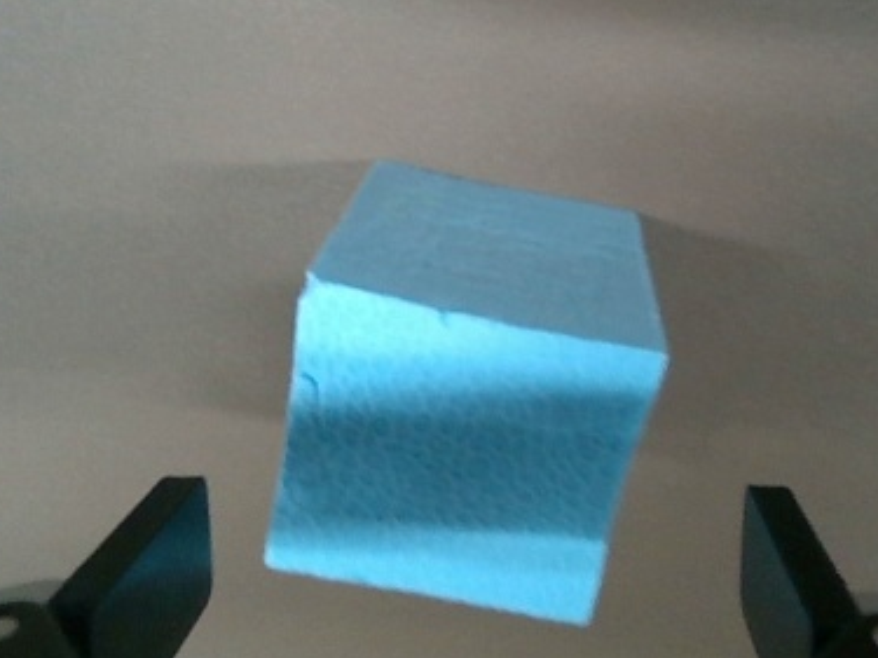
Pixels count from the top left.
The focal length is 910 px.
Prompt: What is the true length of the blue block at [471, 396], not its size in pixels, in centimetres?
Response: Estimated 7.7 centimetres.

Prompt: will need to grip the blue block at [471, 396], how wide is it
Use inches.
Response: It's about 2.2 inches across.

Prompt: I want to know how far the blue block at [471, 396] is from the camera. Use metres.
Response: Approximately 0.141 metres.

